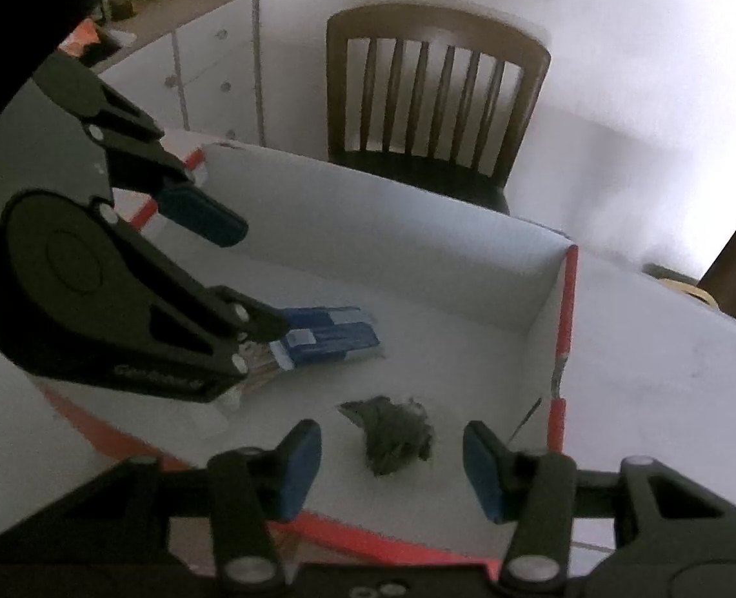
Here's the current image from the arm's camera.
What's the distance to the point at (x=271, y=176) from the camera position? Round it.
33 cm
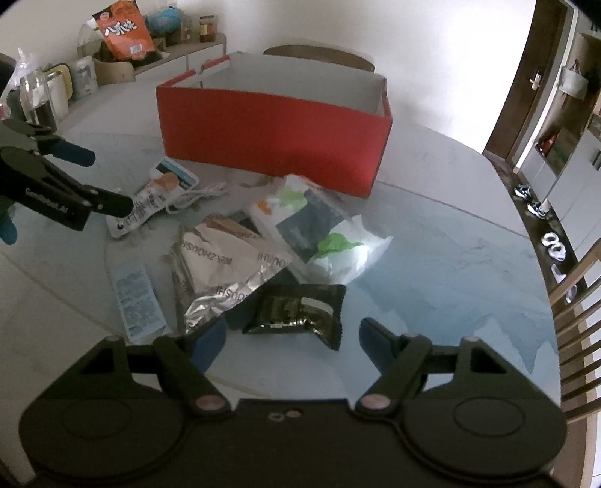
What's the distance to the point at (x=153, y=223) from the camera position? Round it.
27 cm
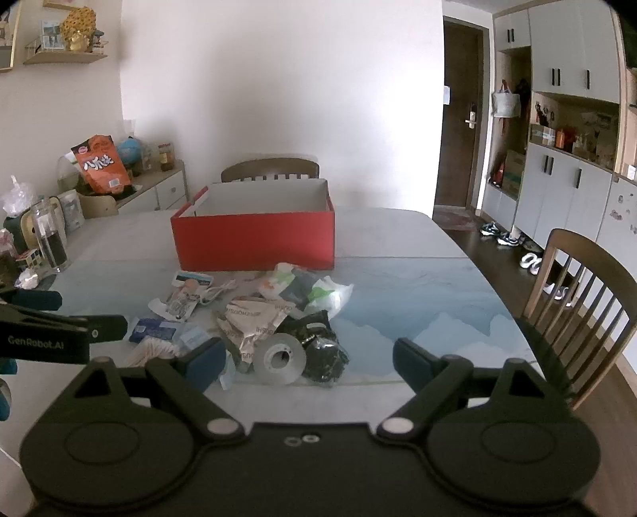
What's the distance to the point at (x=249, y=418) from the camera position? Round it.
27 cm
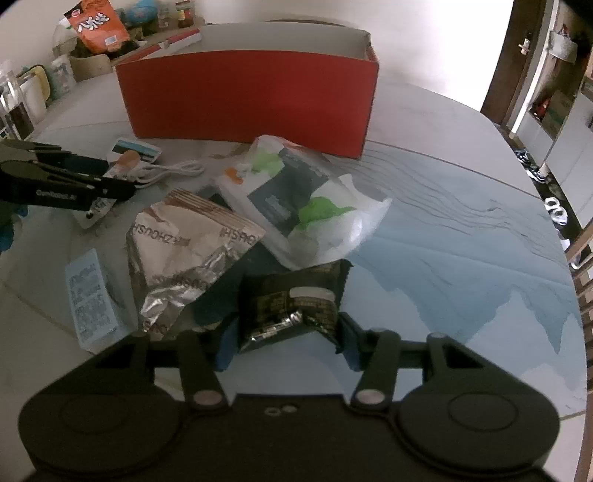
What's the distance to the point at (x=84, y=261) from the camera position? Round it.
15 cm
